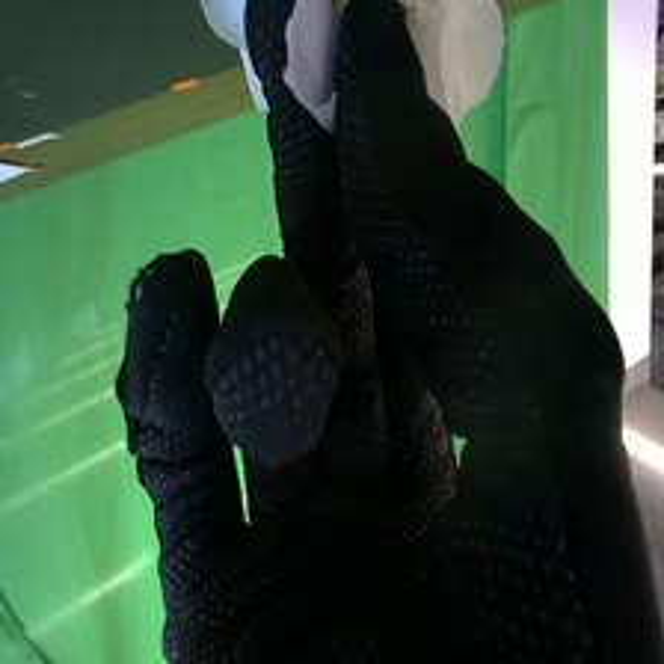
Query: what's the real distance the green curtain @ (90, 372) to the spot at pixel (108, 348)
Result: 4.2 cm.
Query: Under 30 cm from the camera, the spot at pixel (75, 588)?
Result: No.
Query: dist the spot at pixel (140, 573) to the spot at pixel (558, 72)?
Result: 123.2 cm.
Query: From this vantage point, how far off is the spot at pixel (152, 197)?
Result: 68.2 cm.
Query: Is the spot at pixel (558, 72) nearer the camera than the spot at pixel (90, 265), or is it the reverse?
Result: The spot at pixel (90, 265).
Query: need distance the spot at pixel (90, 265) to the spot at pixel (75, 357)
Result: 10.7 cm.
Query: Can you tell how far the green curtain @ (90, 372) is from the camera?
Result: 66.9 cm.
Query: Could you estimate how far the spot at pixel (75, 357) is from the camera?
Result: 65.9 cm.
